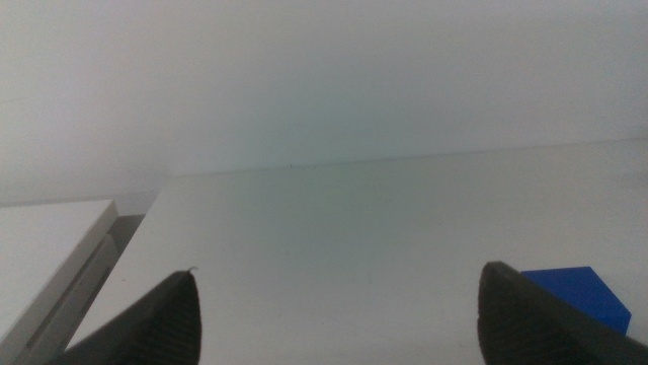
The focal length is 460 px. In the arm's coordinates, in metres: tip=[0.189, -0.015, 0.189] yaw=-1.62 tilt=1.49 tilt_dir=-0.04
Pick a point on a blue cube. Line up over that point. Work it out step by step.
Blue cube: at (572, 283)
Spot straight below the gripper: below the picture
Gap right in the picture ≈ 0.158 m
Gap up in the picture ≈ 0.153 m
Picture right, in the arm's axes = (cos(yaw), sin(yaw)) = (cos(-1.62), sin(-1.62)) = (-0.049, -0.999)
Picture up, in the arm's axes = (-sin(yaw), cos(yaw)) = (0.999, -0.049)
Move = gap right × picture right + gap up × picture up = 0.158 × (-0.049, -0.999) + 0.153 × (0.999, -0.049) = (0.145, -0.165) m
Target = tip + move = (0.189, -0.015) + (0.145, -0.165) = (0.334, -0.180) m
Distance to move = √(0.145² + (-0.165)²) = 0.220 m
Lined up before moving (within 0.02 m)? 0.220 ≥ 0.02, so no
